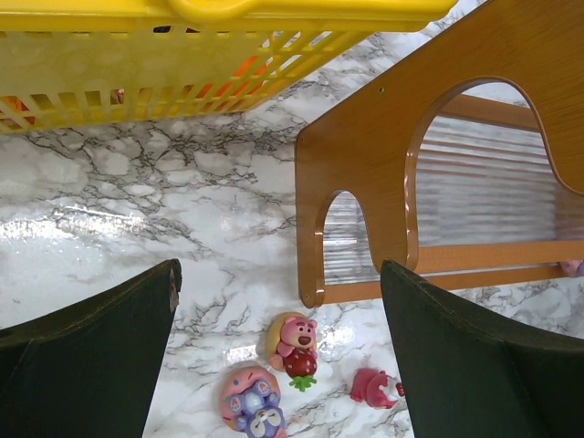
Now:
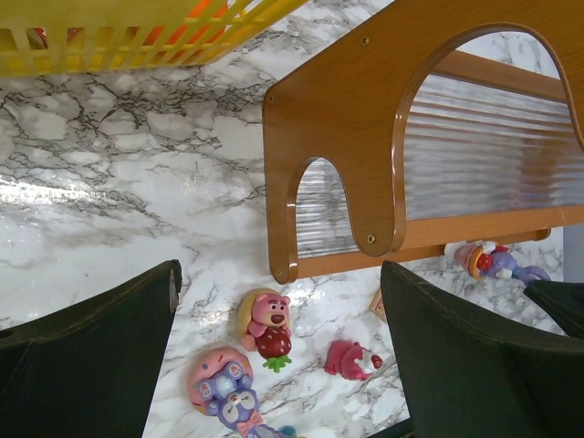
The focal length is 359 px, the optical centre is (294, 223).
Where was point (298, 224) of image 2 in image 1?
[327, 253]
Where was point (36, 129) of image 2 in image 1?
[105, 166]
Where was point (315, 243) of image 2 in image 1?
[342, 271]
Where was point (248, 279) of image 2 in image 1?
[278, 303]
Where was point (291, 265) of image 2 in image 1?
[318, 290]
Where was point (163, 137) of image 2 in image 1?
[208, 173]
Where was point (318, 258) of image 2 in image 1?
[345, 285]
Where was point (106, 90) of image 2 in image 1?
[162, 134]
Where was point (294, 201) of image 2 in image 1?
[321, 230]
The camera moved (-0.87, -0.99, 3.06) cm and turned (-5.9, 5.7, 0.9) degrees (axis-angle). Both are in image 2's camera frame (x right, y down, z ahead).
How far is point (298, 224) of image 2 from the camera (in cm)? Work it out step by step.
In image 1: (327, 253)
Lens distortion: small
With the camera's turn undone = (327, 253) rotated by (5.9, -5.7, -0.9) degrees = (291, 216)
Parallax in y = 216 - 224 = -8 px, too small to triangulate
Depth by eye ≈ 38.6 cm
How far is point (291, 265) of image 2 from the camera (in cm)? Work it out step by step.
In image 1: (318, 290)
Lens distortion: small
With the camera's turn undone = (318, 290) rotated by (5.9, -5.7, -0.9) degrees = (283, 252)
Parallax in y = 252 - 265 = -13 px
Pixels from centre = 252 - 223 = 29 px
Depth = (focal length * move down - pixels from centre * move ahead) / parallax = (359 * (-0.99) - 29 * 3.06) / (-13) = (-355.41 - 88.74) / (-13) = -444.15 / (-13) = 34.2 cm
